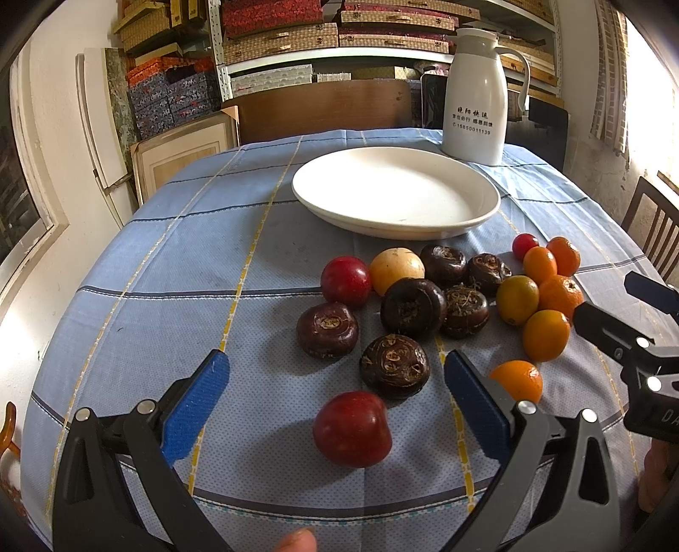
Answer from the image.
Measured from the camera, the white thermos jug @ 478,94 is 34.4 cm away.
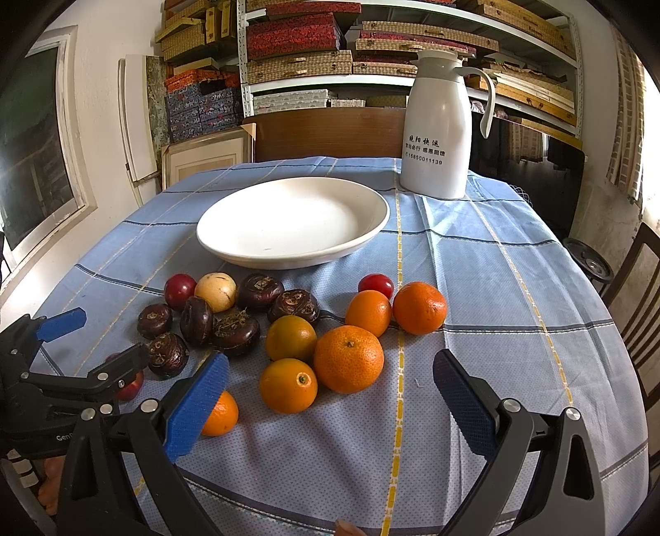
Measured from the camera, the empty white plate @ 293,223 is 34.7 cm away.
